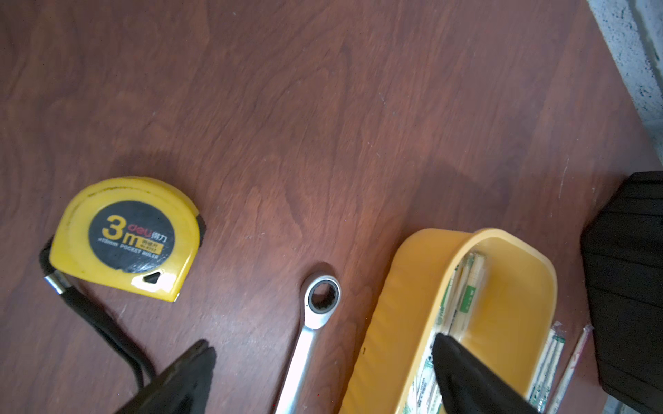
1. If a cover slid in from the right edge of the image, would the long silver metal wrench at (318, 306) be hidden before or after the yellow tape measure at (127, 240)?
before
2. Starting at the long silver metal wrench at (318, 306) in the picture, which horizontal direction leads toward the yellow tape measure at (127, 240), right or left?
left
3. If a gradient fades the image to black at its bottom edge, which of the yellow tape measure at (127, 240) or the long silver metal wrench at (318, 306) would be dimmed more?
the long silver metal wrench
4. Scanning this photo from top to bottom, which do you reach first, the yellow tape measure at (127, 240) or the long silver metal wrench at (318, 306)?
the yellow tape measure
